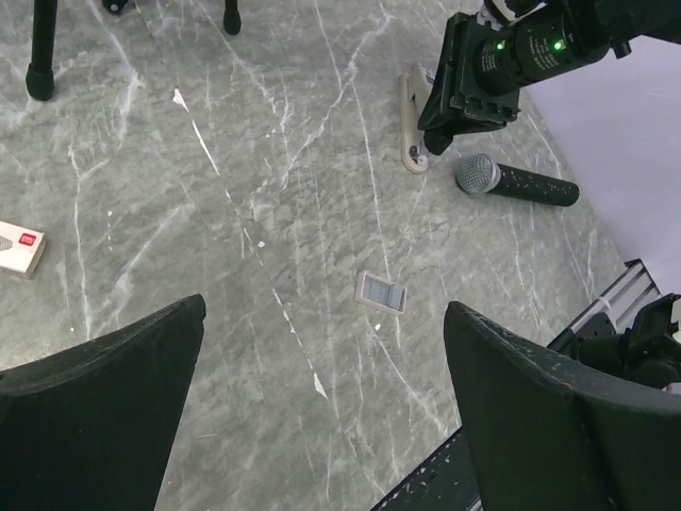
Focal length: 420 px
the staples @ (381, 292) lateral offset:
4.7 cm to the right
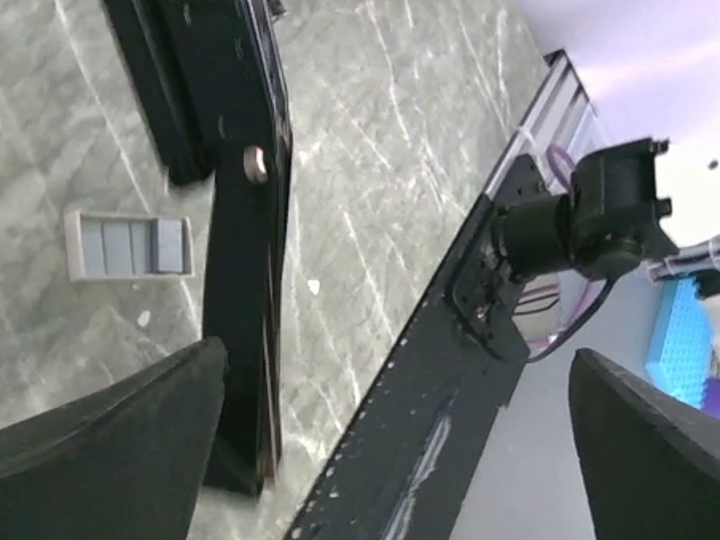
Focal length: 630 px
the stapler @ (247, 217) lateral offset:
4.1 cm to the left
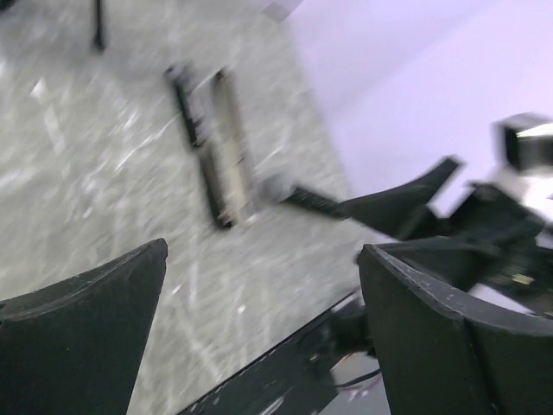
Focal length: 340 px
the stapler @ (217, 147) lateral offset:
9.7 cm to the left
